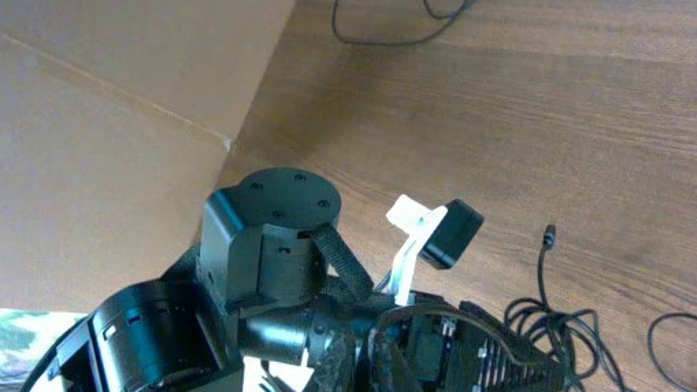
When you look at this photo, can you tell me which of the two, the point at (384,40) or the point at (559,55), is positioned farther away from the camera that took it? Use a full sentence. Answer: Of the pair the point at (384,40) and the point at (559,55), the one farther out is the point at (384,40).
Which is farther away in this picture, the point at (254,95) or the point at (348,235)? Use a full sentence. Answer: Of the point at (254,95) and the point at (348,235), the more remote from the camera is the point at (254,95).
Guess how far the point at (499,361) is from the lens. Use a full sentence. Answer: From where the picture was taken, the point at (499,361) is about 25.2 centimetres away.
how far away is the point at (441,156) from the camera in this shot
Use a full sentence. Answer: The estimated depth of the point at (441,156) from the camera is 63.9 centimetres.
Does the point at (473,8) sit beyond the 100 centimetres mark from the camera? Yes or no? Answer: No.
